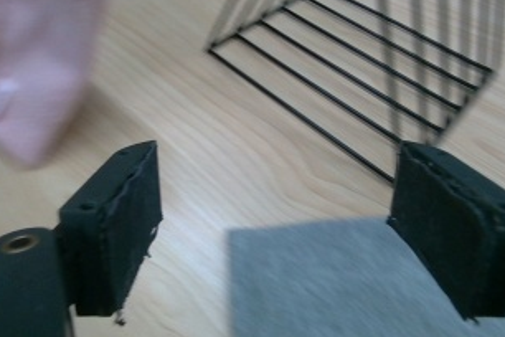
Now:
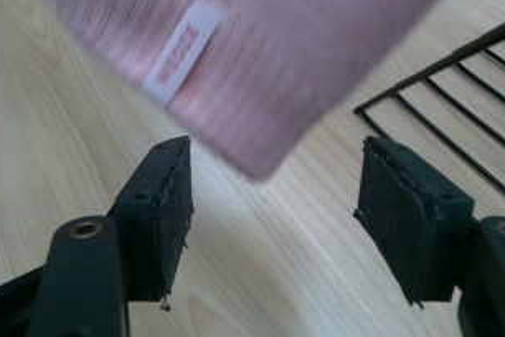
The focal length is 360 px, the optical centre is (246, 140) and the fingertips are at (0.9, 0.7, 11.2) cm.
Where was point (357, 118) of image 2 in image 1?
[211, 58]
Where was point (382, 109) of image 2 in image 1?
[232, 50]
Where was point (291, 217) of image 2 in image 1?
[152, 129]
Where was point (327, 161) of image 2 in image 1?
[191, 94]
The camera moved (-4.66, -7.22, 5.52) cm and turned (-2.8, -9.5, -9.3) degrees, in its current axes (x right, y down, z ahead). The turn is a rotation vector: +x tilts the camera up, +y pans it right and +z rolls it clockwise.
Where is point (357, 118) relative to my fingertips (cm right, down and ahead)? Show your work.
Same point in image 1: (211, 58)
Lens distortion: small
With the camera's turn undone = (211, 58) rotated by (2.8, 9.5, 9.3) degrees = (286, 39)
Shift in y = 39 − 118 = -79 px
Pixels from centre = 39 − 140 = -101 px
Depth = (focal length × move down − pixels from centre × move ahead) ÷ shift = (360 × (-7.22) − (-101) × 5.52) ÷ (-79) = (-2599.2 − (-557.52)) ÷ (-79) = -2041.68 ÷ (-79) = 25.8 cm
Right of the camera = (x − centre x) × depth ÷ focal length = (357 − 246) × 25.8 ÷ 360 = 8.0 cm
Down from the camera = (y − centre y) × depth ÷ focal length = (118 − 140) × 25.8 ÷ 360 = -1.6 cm
From the fingertips = (right, down, depth) − fingertips = (8.0, -1.6, 25.8) − (0.9, 0.7, 11.2) = (7.1, -2.3, 14.6) cm
Would closing now pinch that exact spot? no
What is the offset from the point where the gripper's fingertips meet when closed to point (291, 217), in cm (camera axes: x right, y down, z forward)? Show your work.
Same point in image 1: (152, 129)
Lens distortion: small
With the camera's turn undone = (152, 129) rotated by (2.8, 9.5, 9.3) degrees = (218, 102)
Shift in y = 102 − 217 = -115 px
Pixels from centre = 102 − 140 = -38 px
Depth = (focal length × move down − pixels from centre × move ahead) ÷ shift = (360 × (-7.22) − (-38) × 5.52) ÷ (-115) = (-2599.2 − (-209.76)) ÷ (-115) = -2389.44 ÷ (-115) = 20.8 cm
Right of the camera = (x − centre x) × depth ÷ focal length = (291 − 246) × 20.8 ÷ 360 = 2.6 cm
Down from the camera = (y − centre y) × depth ÷ focal length = (217 − 140) × 20.8 ÷ 360 = 4.4 cm
From the fingertips = (right, down, depth) − fingertips = (2.6, 4.4, 20.8) − (0.9, 0.7, 11.2) = (1.7, 3.7, 9.6) cm
Would closing now pinch that exact spot? no
